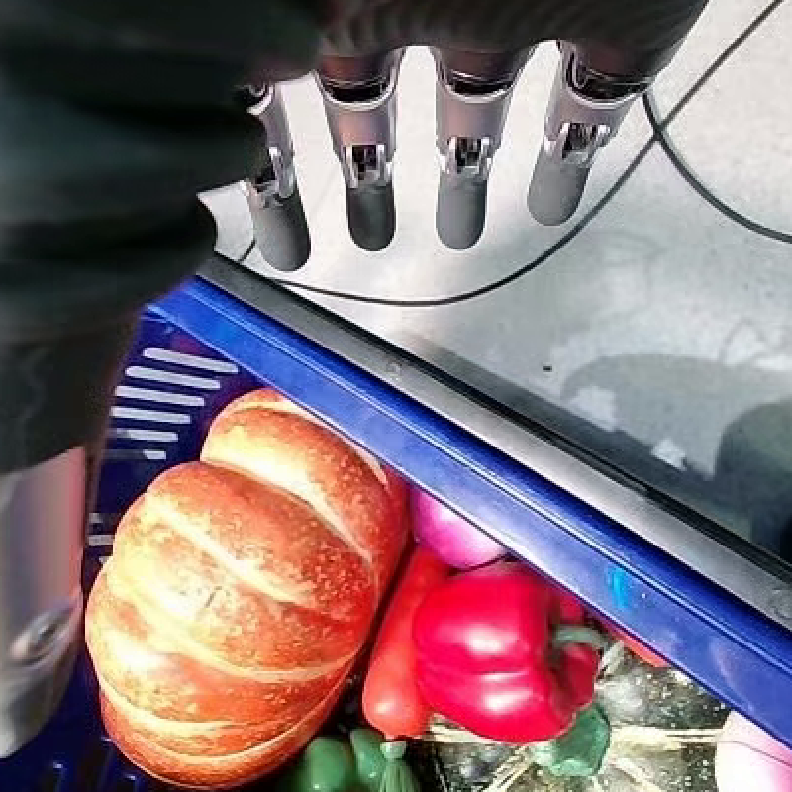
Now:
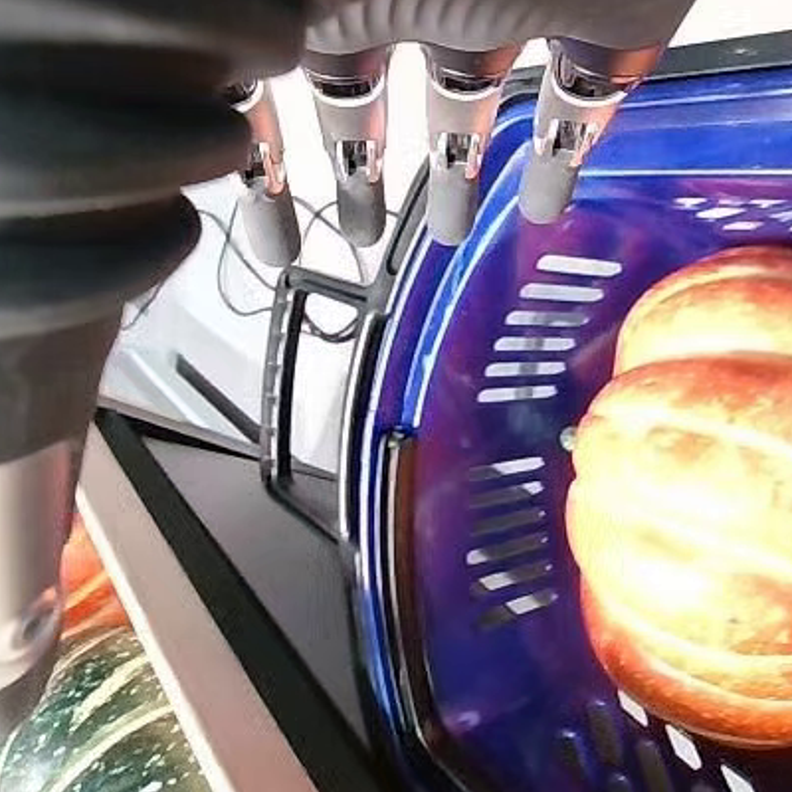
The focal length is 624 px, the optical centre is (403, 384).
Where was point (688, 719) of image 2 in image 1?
[142, 763]
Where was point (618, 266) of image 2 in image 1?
[228, 363]
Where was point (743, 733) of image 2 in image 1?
[176, 778]
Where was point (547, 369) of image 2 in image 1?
[157, 433]
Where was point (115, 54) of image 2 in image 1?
on the gripper
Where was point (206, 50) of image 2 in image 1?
on the gripper
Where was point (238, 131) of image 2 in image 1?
on the gripper
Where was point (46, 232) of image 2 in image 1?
on the gripper
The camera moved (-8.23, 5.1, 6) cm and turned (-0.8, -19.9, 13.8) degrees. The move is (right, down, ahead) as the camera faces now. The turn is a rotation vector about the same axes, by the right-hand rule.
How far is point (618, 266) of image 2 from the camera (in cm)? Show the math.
Same point in image 1: (228, 363)
Lens distortion: small
With the camera's turn undone = (228, 363) rotated by (0.8, 19.9, -13.8) degrees = (446, 370)
Parallax in x = 446 - 618 = -172 px
Pixels from centre = 446 - 403 = 43 px
Depth = (focal length * move right - pixels from centre * move ahead) / parallax = (624 * (-8.23) - 43 * 6) / (-172) = (-5135.52 - 258) / (-172) = -5393.52 / (-172) = 31.4 cm
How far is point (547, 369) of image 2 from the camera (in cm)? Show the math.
Same point in image 1: (157, 433)
Lens distortion: small
With the camera's turn undone = (157, 433) rotated by (0.8, 19.9, -13.8) degrees = (400, 450)
Parallax in x = 400 - 547 = -147 px
Pixels from centre = 400 - 403 = -3 px
Depth = (focal length * move right - pixels from centre * move ahead) / parallax = (624 * (-8.23) - (-3) * 6) / (-147) = (-5135.52 - (-18)) / (-147) = -5117.52 / (-147) = 34.8 cm
